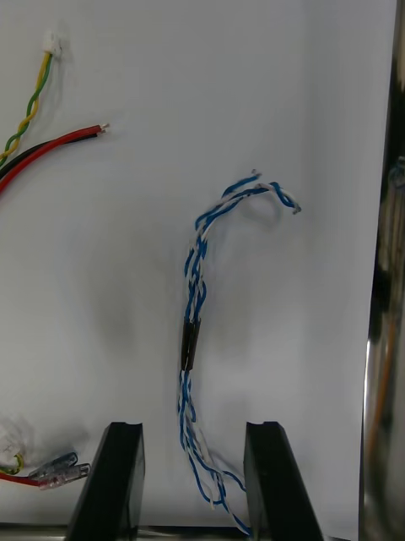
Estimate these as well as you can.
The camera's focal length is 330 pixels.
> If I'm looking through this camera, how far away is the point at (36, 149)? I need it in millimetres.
105
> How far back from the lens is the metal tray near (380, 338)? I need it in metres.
0.119
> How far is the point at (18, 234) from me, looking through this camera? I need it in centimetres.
11.5
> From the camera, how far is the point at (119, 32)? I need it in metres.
0.095
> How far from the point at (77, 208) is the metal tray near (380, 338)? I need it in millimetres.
115
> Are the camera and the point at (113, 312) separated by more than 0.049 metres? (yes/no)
Yes.
